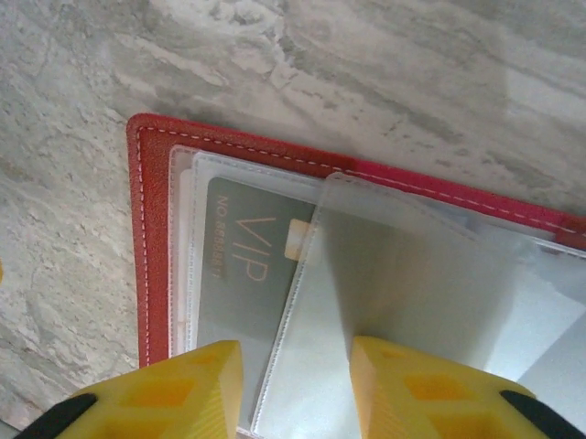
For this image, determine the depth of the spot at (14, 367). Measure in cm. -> Around 18.0 centimetres
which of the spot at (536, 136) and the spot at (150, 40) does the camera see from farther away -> The spot at (150, 40)
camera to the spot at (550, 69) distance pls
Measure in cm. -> Around 6.5 centimetres
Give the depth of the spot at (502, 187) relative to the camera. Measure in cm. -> Around 7.5 centimetres
